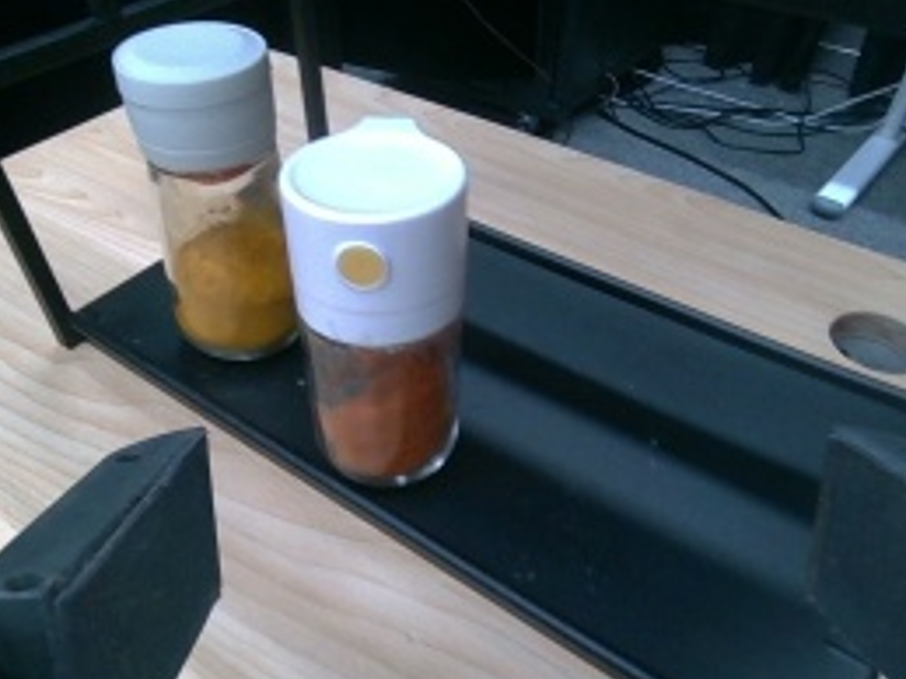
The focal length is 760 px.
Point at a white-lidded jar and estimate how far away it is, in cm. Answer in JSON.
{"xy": [376, 176], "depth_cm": 23.7}
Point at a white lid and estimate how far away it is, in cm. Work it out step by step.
Pixel: (190, 68)
Edges: (129, 110), (269, 82)
Size in the image = √((269 - 129)² + (110 - 82)²) = 143 px
Real size ≈ 5.3 cm
Depth = focal length × real size / size in the image = 760 × 5.3 / 143 = 28.2 cm
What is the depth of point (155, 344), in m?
0.38
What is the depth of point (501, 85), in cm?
176.0
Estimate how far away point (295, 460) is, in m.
0.32
